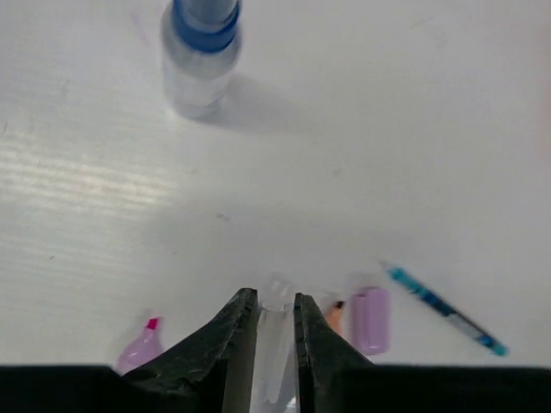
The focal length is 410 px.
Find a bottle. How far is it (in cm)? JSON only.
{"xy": [199, 28], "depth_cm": 13.6}
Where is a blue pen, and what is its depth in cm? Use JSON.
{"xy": [398, 273], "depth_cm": 27.5}
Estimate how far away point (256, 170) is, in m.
0.247
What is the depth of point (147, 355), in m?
0.236
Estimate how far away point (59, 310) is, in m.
0.224
